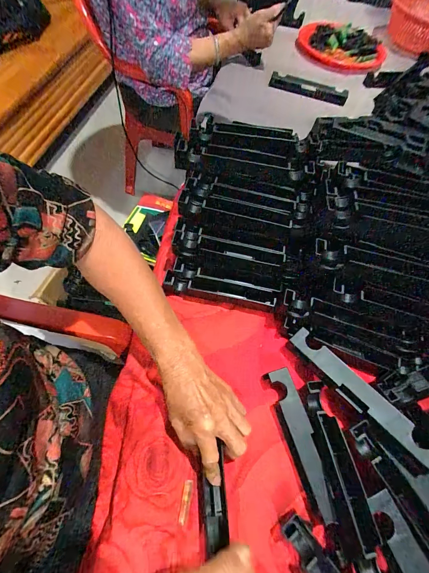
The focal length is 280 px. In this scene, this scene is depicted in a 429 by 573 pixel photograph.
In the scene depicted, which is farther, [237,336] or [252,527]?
[237,336]

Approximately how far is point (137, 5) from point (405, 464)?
37.52 inches

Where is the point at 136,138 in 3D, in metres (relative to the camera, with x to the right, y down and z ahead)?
(-0.305, -0.578, 1.089)

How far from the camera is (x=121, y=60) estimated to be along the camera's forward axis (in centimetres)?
82.5

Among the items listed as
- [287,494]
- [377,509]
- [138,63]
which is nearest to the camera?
[377,509]

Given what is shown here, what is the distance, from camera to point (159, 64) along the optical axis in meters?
0.697

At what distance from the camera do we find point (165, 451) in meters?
0.325

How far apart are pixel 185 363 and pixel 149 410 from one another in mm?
89

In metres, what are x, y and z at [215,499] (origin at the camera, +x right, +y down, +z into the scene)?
(0.001, 0.236, 0.308)

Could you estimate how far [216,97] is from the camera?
2.325 ft

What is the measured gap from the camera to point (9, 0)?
3.480 ft

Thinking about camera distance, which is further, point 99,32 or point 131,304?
point 99,32

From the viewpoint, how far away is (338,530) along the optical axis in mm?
289

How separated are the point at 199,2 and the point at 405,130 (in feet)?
2.164

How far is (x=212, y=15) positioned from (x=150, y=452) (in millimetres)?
1094

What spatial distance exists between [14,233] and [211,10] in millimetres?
934

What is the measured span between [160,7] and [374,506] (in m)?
0.942

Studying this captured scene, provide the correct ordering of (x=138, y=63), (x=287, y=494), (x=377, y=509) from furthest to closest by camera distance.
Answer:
1. (x=138, y=63)
2. (x=287, y=494)
3. (x=377, y=509)

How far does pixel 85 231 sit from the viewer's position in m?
0.287

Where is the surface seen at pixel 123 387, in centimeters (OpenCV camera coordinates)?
(-12.7, 14.1, 38.6)

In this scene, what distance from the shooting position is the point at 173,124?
3.104ft

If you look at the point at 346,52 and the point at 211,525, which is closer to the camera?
the point at 211,525

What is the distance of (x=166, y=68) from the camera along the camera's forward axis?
701 mm
